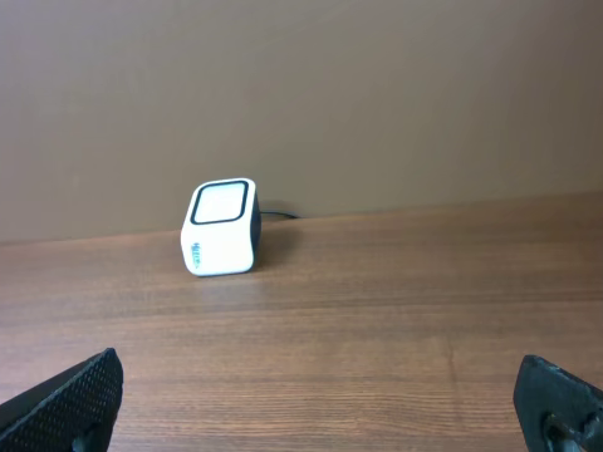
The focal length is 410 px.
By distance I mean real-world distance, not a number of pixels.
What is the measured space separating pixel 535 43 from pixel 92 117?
0.628m

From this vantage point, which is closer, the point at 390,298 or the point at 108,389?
the point at 108,389

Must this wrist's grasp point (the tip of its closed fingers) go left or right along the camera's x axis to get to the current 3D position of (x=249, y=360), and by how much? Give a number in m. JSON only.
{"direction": "left", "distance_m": 0.051}

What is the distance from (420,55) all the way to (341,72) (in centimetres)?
10.6

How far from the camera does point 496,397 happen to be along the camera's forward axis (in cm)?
29.6

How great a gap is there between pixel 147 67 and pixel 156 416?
1.509 feet

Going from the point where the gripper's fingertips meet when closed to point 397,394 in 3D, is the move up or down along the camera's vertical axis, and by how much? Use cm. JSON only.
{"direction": "down", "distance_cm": 9.7}

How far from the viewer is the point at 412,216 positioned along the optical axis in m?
0.594

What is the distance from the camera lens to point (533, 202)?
0.572 meters

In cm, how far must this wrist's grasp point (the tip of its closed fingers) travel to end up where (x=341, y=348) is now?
28.7

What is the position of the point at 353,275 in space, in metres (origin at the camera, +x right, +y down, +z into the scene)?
(0.062, 0.058, 0.475)

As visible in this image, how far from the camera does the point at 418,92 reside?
21.53 inches

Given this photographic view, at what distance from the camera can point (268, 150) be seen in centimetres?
61.1

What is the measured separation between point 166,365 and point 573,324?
1.220 ft

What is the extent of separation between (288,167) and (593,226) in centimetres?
41.5

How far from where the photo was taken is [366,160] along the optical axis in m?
0.597

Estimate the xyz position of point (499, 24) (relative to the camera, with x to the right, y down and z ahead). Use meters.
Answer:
(0.249, -0.254, 0.498)

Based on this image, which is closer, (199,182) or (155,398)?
(155,398)

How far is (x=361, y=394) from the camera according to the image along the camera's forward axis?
319mm

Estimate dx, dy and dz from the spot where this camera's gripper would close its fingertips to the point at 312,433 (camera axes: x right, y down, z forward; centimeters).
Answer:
(0.4, 11.6, 20.0)

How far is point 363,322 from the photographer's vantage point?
0.399 m

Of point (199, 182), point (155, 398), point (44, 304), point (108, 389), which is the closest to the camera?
point (108, 389)

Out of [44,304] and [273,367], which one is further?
[44,304]

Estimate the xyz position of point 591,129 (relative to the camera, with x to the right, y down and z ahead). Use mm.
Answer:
(398, -132, 538)

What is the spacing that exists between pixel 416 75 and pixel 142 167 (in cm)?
43.1

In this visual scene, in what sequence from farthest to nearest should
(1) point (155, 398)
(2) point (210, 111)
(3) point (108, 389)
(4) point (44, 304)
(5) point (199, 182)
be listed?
1. (5) point (199, 182)
2. (2) point (210, 111)
3. (4) point (44, 304)
4. (1) point (155, 398)
5. (3) point (108, 389)

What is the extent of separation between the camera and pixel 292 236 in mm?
594
